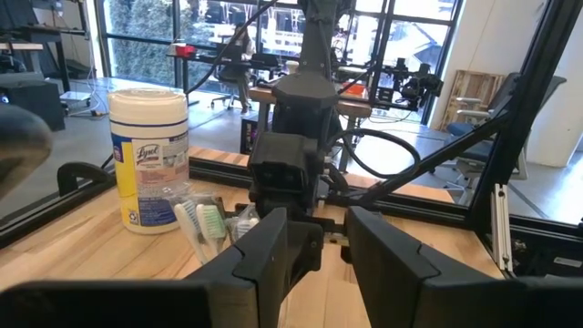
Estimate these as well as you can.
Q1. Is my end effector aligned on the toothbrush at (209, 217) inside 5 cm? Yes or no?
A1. no

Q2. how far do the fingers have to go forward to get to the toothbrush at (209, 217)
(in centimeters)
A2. 14

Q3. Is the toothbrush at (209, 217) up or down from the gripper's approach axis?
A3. down

